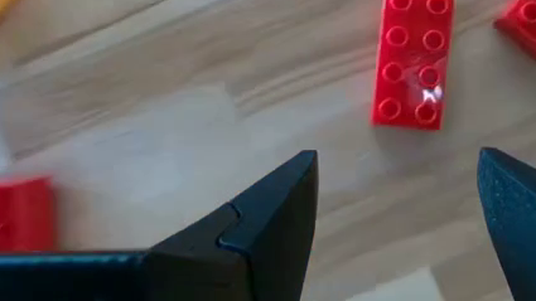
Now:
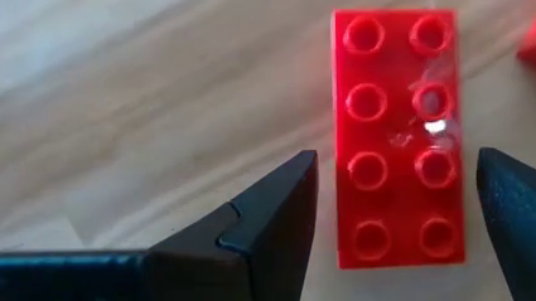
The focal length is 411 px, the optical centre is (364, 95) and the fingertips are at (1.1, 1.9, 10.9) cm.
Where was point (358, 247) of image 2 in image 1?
[383, 111]
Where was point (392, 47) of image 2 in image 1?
[416, 8]
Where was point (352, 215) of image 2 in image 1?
[382, 96]
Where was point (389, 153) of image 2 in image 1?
[408, 64]
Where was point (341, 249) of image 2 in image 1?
[373, 114]
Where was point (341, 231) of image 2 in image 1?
[375, 104]
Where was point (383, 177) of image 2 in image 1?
[401, 77]
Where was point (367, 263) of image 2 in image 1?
[386, 122]
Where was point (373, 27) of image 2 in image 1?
out of view
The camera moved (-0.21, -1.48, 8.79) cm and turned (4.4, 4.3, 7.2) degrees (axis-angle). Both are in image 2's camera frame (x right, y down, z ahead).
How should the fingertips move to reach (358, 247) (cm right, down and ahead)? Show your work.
Match in image 1: (383, 111)
Lens distortion: small
Without the rotation = (383, 111) rotated by (-4.4, -4.3, -7.2) degrees = (356, 142)
Parallax in y = 142 - 247 = -105 px
Pixels from centre = 142 - 95 = 47 px
Depth = (focal length * move down - pixels from centre * move ahead) / parallax = (411 * (-1.48) - 47 * 8.79) / (-105) = (-608.28 - 413.13) / (-105) = -1021.41 / (-105) = 9.7 cm
Right of the camera = (x - centre x) * depth / focal length = (358 - 364) * 9.7 / 411 = -0.1 cm
Down from the camera = (y - centre y) * depth / focal length = (247 - 95) * 9.7 / 411 = 3.6 cm
Offset = (right, down, depth) - fingertips = (-0.1, 3.6, 9.7) - (1.1, 1.9, 10.9) = (-1.2, 1.7, -1.2) cm
Between the fingers? maybe
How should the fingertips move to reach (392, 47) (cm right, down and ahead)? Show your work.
Match in image 1: (416, 8)
Lens distortion: small
Without the rotation = (416, 8) rotated by (-4.4, -4.3, -7.2) degrees = (375, 37)
Parallax in x = 375 - 392 = -17 px
Pixels from centre = 375 - 364 = 11 px
Depth = (focal length * move right - pixels from centre * move ahead) / parallax = (411 * (-0.21) - 11 * 8.79) / (-17) = (-86.31 - 96.69) / (-17) = -183 / (-17) = 10.8 cm
Right of the camera = (x - centre x) * depth / focal length = (392 - 364) * 10.8 / 411 = 0.7 cm
Down from the camera = (y - centre y) * depth / focal length = (47 - 95) * 10.8 / 411 = -1.3 cm
Offset = (right, down, depth) - fingertips = (0.7, -1.3, 10.8) - (1.1, 1.9, 10.9) = (-0.4, -3.2, -0.1) cm
Between the fingers? no
